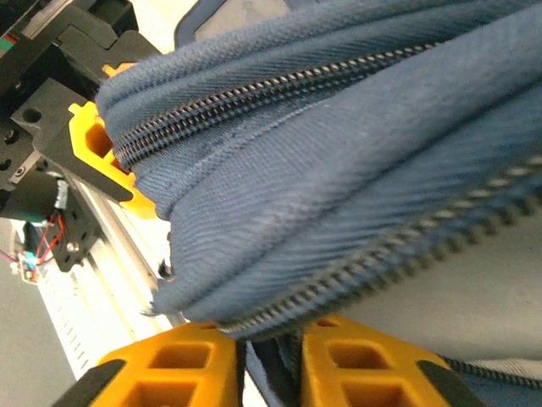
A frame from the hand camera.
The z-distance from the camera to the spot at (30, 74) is 116 millimeters.
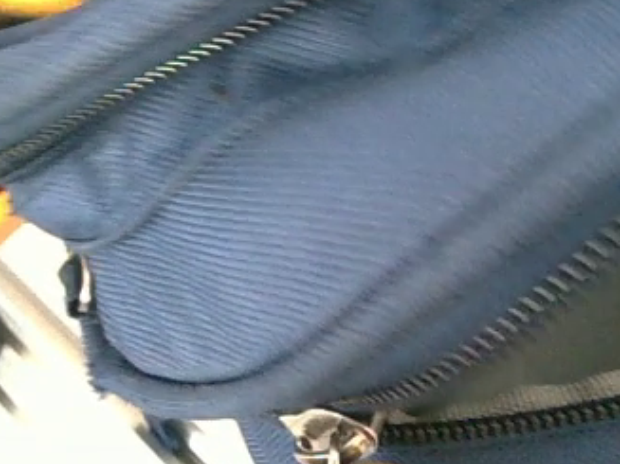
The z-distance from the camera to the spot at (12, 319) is 396 millimeters.
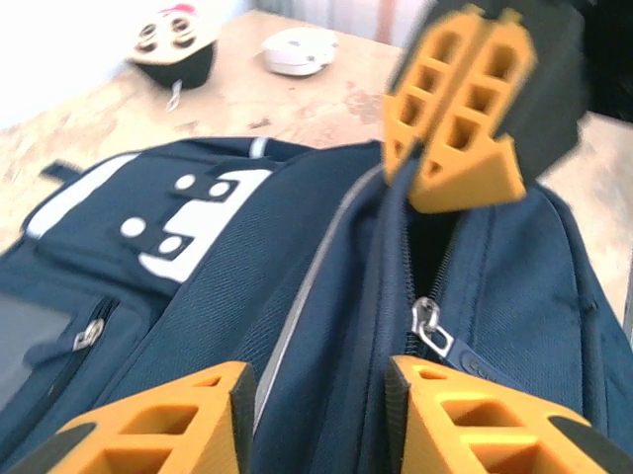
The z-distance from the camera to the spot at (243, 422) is 85 millimeters.
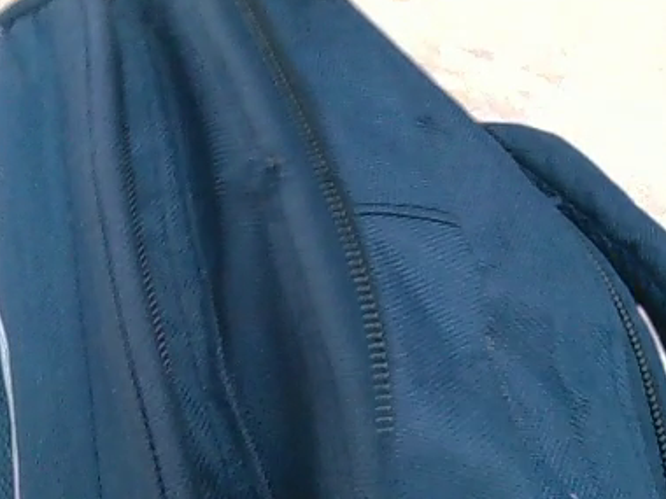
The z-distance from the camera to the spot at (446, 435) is 120 millimeters.
